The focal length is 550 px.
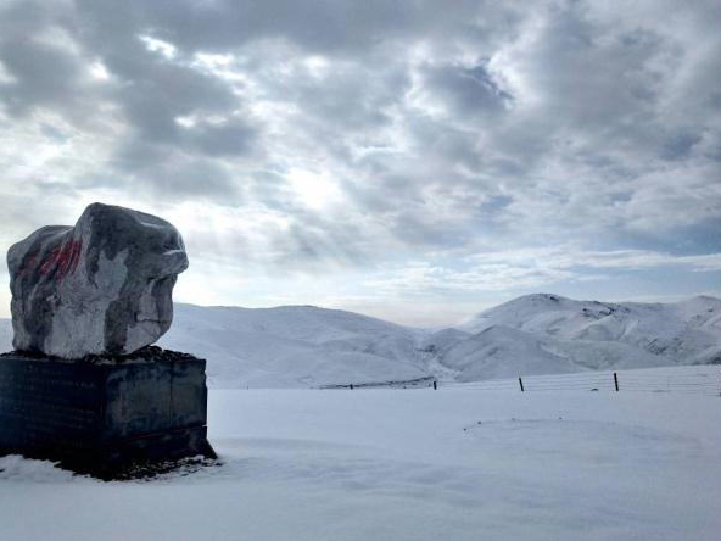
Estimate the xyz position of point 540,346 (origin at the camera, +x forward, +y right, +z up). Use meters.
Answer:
(51.03, 16.66, -7.06)

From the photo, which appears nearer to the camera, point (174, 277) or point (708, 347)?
point (174, 277)

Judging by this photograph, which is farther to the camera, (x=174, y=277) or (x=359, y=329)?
(x=359, y=329)

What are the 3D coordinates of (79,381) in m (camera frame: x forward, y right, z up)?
(6.70, -3.41, -1.36)

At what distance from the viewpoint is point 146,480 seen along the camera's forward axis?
627 cm

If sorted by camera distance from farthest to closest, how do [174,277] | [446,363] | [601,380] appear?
[446,363], [601,380], [174,277]

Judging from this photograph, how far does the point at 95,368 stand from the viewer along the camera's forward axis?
657cm

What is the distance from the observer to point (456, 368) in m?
49.6

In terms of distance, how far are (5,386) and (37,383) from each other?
2.49ft

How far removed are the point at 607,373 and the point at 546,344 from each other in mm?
23494

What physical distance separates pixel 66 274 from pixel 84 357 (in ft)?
3.70

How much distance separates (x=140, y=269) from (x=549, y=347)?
2044 inches

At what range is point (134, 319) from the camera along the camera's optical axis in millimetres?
7039

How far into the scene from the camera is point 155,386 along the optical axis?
23.3 ft

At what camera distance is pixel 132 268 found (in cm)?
693

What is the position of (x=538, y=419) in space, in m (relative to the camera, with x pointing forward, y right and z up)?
(12.16, 3.94, -3.29)

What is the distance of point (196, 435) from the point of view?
752 centimetres

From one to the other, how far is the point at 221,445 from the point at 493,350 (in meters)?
43.5

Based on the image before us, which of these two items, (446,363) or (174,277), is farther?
(446,363)

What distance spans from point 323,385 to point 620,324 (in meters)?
57.5

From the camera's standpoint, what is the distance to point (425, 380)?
40155 millimetres

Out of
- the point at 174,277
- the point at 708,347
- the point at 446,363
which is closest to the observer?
the point at 174,277

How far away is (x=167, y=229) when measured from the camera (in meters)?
7.42
